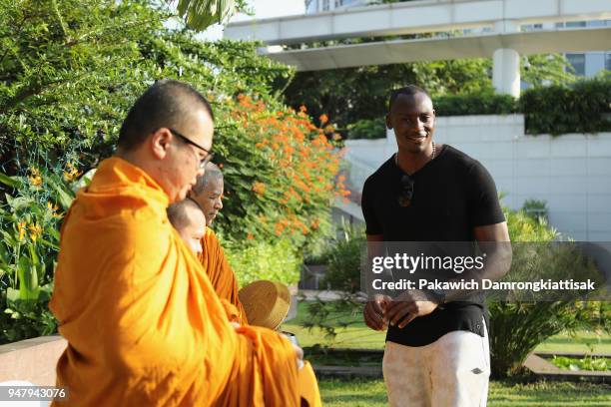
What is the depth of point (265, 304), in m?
3.508
